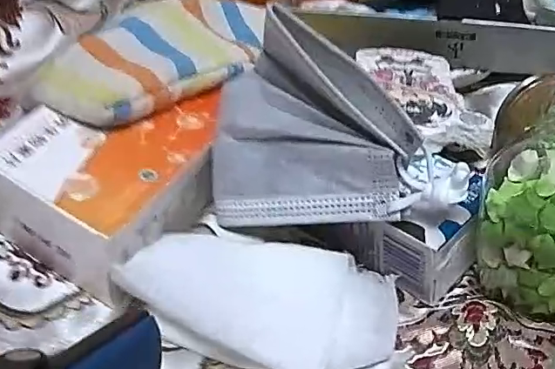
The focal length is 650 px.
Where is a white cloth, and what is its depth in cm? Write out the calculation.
Pixel: (266, 305)
Edges: (112, 278), (395, 334)
Span in the image = √((395 − 112)² + (334 − 278)²) = 288 px
Physical span ≈ 11.1 cm
Distance = focal length × physical span ÷ span in the image = 650 × 11.1 ÷ 288 = 25.1 cm
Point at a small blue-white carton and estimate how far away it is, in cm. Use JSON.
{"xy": [431, 249], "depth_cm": 25.5}
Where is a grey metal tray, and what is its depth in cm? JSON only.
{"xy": [544, 53], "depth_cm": 38.2}
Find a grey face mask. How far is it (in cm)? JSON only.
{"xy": [305, 136], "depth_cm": 26.5}
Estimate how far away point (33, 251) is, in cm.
24.0
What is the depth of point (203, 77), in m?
0.289
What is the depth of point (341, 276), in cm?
25.1
